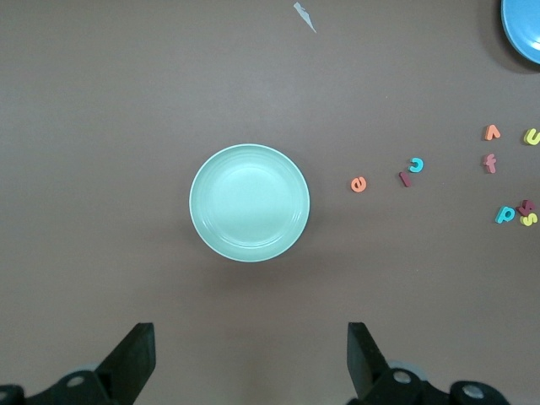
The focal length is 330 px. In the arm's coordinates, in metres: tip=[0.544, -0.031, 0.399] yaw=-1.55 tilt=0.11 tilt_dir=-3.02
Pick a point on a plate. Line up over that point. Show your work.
Plate: pixel (250, 193)
Spot straight below the gripper: (263, 196)
Offset right in the picture ≈ -0.023 m
Offset up in the picture ≈ 0.006 m
Picture right, in the arm's axes = (cos(yaw), sin(yaw)) = (cos(-1.55), sin(-1.55)) = (0.021, -1.000)
Picture up, in the arm's axes = (-sin(yaw), cos(yaw)) = (1.000, 0.021)
Move = offset right × picture right + offset up × picture up = -0.023 × (0.021, -1.000) + 0.006 × (1.000, 0.021) = (0.006, 0.023) m
Target = tip + move = (0.544, -0.031) + (0.006, 0.023) = (0.550, -0.008) m
Distance to move = √(0.006² + 0.023²) = 0.024 m
Already lined up (within 0.02 m)? 0.024 ≥ 0.02, so no
